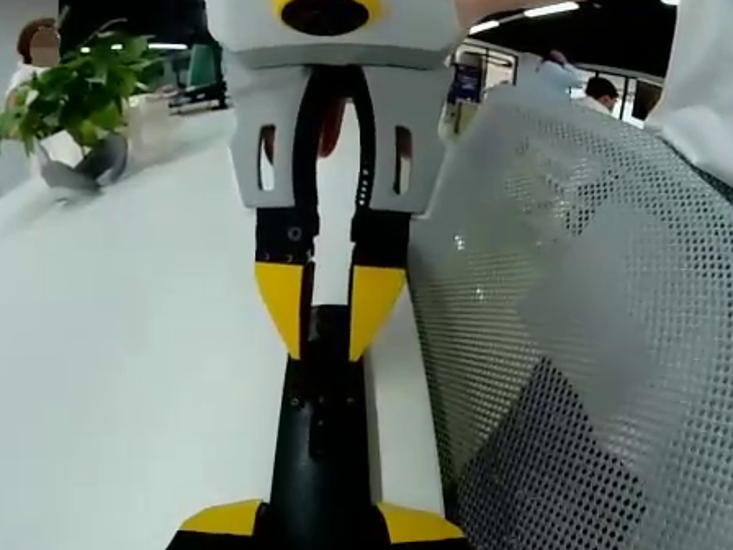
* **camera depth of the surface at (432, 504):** 11.6 cm
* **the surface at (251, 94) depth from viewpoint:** 11.8 cm
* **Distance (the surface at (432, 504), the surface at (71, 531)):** 16.3 cm
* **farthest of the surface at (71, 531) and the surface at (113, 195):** The surface at (113, 195)
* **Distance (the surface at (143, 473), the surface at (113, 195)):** 47.0 cm
